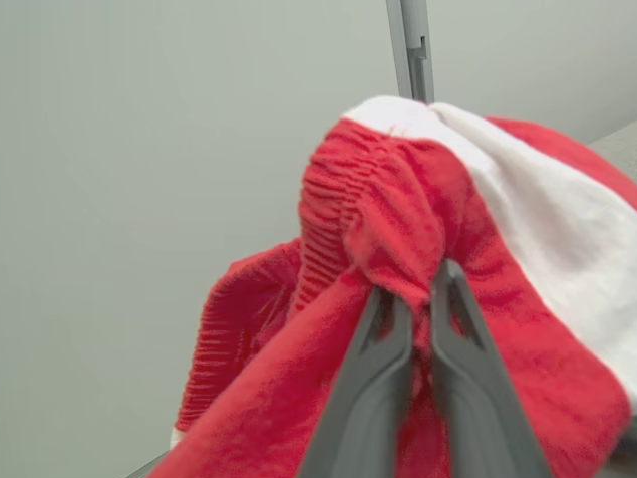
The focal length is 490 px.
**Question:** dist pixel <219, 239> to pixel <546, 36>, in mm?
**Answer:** 696 mm

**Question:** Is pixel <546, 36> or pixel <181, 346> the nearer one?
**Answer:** pixel <181, 346>

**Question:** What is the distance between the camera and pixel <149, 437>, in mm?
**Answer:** 695 mm

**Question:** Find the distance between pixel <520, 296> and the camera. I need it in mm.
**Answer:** 83 mm

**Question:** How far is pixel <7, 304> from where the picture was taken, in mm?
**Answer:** 566 mm

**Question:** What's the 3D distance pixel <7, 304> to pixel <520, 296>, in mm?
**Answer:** 595 mm

